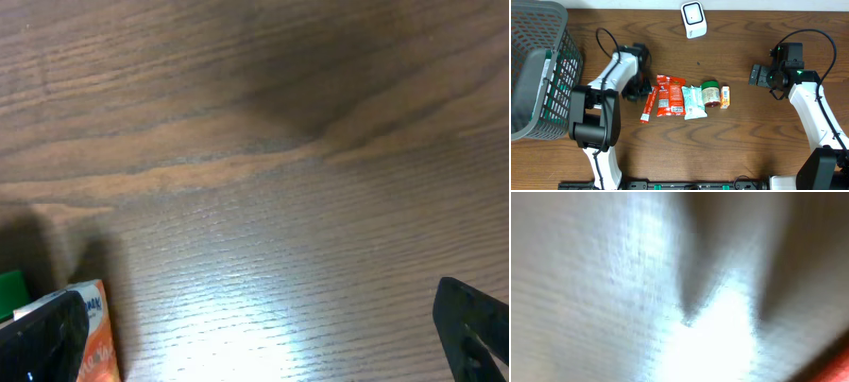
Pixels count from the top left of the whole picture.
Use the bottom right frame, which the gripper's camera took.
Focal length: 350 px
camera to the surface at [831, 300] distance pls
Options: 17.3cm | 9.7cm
9.7cm

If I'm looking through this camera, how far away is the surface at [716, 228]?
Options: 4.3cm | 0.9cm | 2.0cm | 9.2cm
9.2cm

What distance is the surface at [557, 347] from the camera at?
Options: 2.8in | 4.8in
4.8in

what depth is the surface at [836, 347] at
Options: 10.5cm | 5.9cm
10.5cm

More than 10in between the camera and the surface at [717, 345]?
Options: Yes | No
No

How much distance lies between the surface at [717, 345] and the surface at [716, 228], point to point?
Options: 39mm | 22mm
39mm

